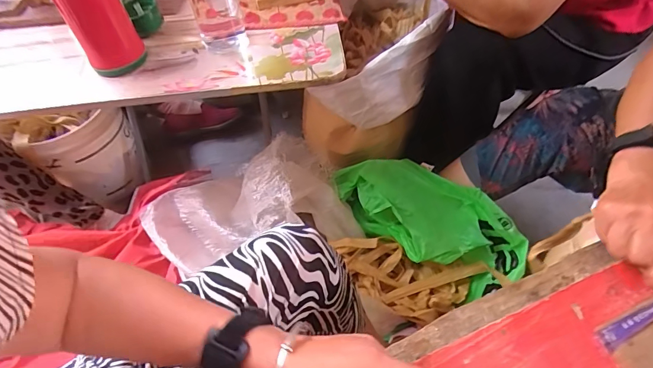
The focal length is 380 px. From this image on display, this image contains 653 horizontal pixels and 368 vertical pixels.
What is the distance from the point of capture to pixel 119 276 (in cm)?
32.2

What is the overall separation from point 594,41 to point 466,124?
0.254m

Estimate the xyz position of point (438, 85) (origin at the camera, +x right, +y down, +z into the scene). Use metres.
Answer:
(0.211, -0.185, 0.726)

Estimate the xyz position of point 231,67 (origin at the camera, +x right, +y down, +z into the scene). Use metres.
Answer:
(-0.147, -0.180, 0.597)

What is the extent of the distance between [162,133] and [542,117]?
113.9 centimetres

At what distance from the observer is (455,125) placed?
79.7cm

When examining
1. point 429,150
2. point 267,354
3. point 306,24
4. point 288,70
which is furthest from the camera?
point 429,150

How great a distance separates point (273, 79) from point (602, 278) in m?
0.476

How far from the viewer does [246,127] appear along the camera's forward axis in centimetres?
124.1

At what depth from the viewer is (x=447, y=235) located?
796 mm

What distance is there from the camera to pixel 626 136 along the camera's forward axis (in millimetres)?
453

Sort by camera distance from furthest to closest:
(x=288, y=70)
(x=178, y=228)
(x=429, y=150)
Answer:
(x=429, y=150) > (x=178, y=228) > (x=288, y=70)

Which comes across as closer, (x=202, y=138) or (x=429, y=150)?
(x=429, y=150)

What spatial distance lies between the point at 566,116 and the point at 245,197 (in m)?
0.566

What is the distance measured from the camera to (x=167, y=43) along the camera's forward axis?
65.0 centimetres

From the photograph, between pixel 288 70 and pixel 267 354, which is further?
pixel 288 70

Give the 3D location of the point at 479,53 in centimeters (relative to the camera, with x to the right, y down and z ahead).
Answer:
(27.3, -23.1, 68.5)

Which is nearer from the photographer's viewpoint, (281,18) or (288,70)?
(288,70)

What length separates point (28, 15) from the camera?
736mm

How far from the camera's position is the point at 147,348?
0.311 metres

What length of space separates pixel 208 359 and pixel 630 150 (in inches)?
19.28

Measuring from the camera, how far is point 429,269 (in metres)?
0.850

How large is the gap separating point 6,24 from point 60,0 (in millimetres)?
333
